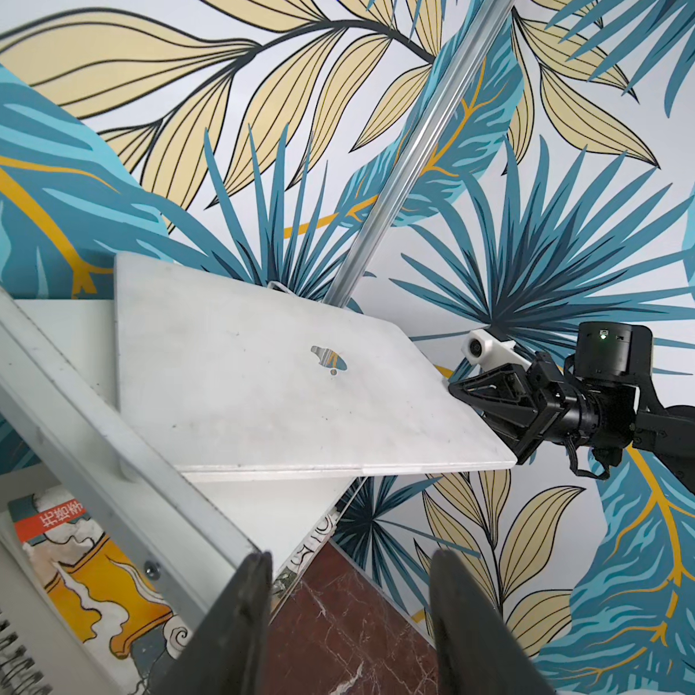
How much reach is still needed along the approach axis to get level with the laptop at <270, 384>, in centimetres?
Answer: Something like 15.3 centimetres.
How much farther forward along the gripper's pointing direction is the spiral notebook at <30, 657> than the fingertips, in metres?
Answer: 0.056 metres from the fingertips.
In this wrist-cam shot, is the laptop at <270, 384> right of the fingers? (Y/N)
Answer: N
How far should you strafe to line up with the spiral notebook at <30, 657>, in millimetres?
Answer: For the spiral notebook at <30, 657>: 174 millimetres to the left.
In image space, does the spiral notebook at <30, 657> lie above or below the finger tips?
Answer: In the photo, the spiral notebook at <30, 657> is below the finger tips.
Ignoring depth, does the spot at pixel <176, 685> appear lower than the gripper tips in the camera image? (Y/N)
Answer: Y.
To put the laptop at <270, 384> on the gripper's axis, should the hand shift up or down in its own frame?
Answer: To aim directly at the laptop at <270, 384>, the end effector must shift, in its own frame, down.
